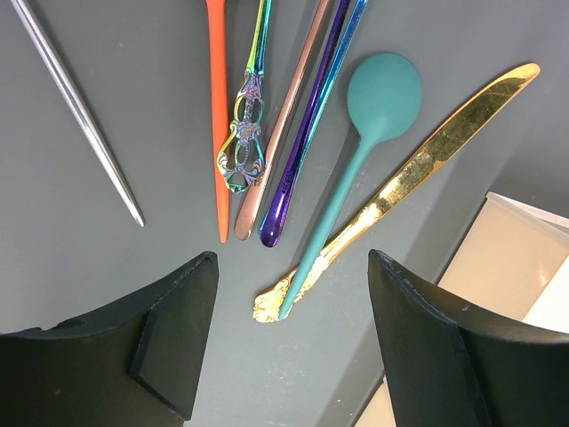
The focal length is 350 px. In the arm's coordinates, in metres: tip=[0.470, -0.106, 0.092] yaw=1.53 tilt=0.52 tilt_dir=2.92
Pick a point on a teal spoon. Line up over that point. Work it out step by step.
Teal spoon: at (384, 89)
Where the gripper would land: (281, 210)
Error right in the image ≈ 0.054 m
Error up in the image ≈ 0.067 m
Image right, in the arm's axes = (cos(yaw), sin(yaw)) = (cos(1.53), sin(1.53)) = (0.041, 0.999)
Image up, in the arm's axes = (-sin(yaw), cos(yaw)) = (-0.999, 0.041)
Move = error right · image right + error up · image up = 0.054 · (0.041, 0.999) + 0.067 · (-0.999, 0.041) = (-0.065, 0.057) m
Target = tip + move = (0.470, -0.106) + (-0.065, 0.057) = (0.405, -0.049) m
Distance to move = √((-0.065)² + 0.057²) = 0.086 m
Already lined up (within 0.02 m)? 0.086 ≥ 0.02, so no
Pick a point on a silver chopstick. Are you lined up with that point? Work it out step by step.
Silver chopstick: at (54, 64)
Where the gripper would land: (281, 210)
Error right in the image ≈ -0.110 m
Error up in the image ≈ 0.082 m
Image right, in the arm's axes = (cos(yaw), sin(yaw)) = (cos(1.53), sin(1.53)) = (0.041, 0.999)
Image up, in the arm's axes = (-sin(yaw), cos(yaw)) = (-0.999, 0.041)
Move = error right · image right + error up · image up = -0.110 · (0.041, 0.999) + 0.082 · (-0.999, 0.041) = (-0.086, -0.107) m
Target = tip + move = (0.470, -0.106) + (-0.086, -0.107) = (0.384, -0.213) m
Distance to move = √((-0.086)² + (-0.107)²) = 0.137 m
Lined up (within 0.02 m)? 0.137 ≥ 0.02, so no
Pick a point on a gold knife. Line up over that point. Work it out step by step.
Gold knife: at (471, 117)
Where the gripper would land: (281, 210)
Error right in the image ≈ 0.110 m
Error up in the image ≈ 0.052 m
Image right, in the arm's axes = (cos(yaw), sin(yaw)) = (cos(1.53), sin(1.53)) = (0.041, 0.999)
Image up, in the arm's axes = (-sin(yaw), cos(yaw)) = (-0.999, 0.041)
Move = error right · image right + error up · image up = 0.110 · (0.041, 0.999) + 0.052 · (-0.999, 0.041) = (-0.047, 0.112) m
Target = tip + move = (0.470, -0.106) + (-0.047, 0.112) = (0.423, 0.006) m
Distance to move = √((-0.047)² + 0.112²) = 0.121 m
Already lined up (within 0.02 m)? 0.121 ≥ 0.02, so no
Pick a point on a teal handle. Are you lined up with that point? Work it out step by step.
Teal handle: at (321, 235)
Where the gripper would land: (281, 210)
Error right in the image ≈ 0.025 m
Error up in the image ≈ -0.016 m
Image right, in the arm's axes = (cos(yaw), sin(yaw)) = (cos(1.53), sin(1.53)) = (0.041, 0.999)
Image up, in the arm's axes = (-sin(yaw), cos(yaw)) = (-0.999, 0.041)
Move = error right · image right + error up · image up = 0.025 · (0.041, 0.999) + (-0.016) · (-0.999, 0.041) = (0.017, 0.024) m
Target = tip + move = (0.470, -0.106) + (0.017, 0.024) = (0.487, -0.082) m
Distance to move = √(0.017² + 0.024²) = 0.029 m
Lined up (within 0.02 m)? 0.029 ≥ 0.02, so no
